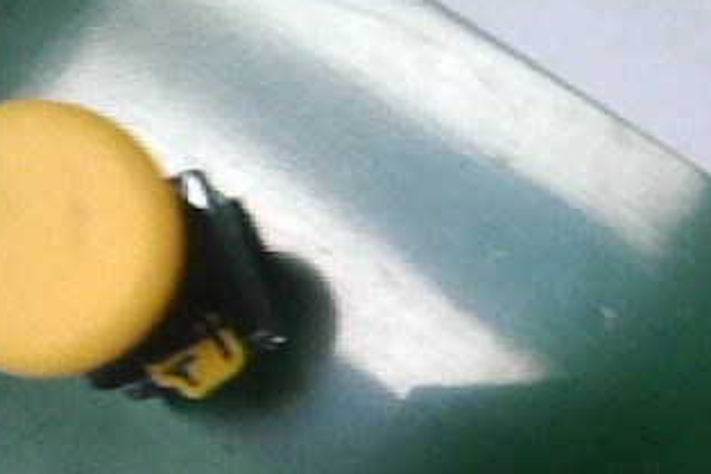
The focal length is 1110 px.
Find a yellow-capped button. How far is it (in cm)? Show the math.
Location: (37, 225)
Opposite edges: (39, 100), (39, 375)
Span in the image = 375 - 100 = 275 px
True span ≈ 3.5 cm
Distance from the camera = focal length · true span / span in the image = 1110 · 3.5 / 275 = 14.1 cm
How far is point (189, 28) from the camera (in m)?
0.225
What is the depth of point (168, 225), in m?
0.144
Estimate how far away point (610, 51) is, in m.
0.293
